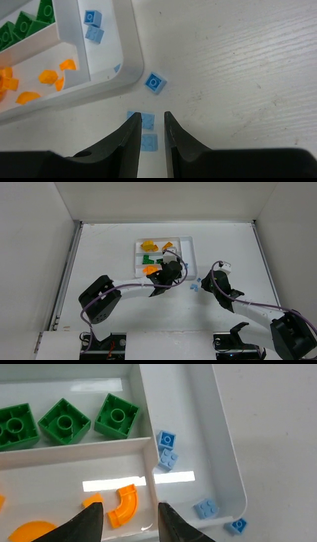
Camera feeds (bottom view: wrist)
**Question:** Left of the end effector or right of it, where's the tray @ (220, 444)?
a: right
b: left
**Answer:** a

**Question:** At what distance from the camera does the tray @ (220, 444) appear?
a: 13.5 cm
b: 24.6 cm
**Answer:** b

